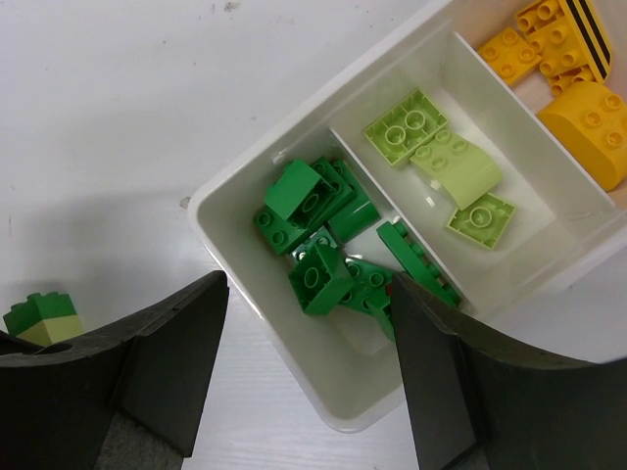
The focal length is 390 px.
Swiping the green-on-lime lego seen at (409,124) toward the gripper: left or right, from the camera's view?
left
Imagine wiping the image blank with a sideways stroke beginning at the right border. Does the green-on-lime lego seen at (409,124) vanish ahead of the centre point?
yes
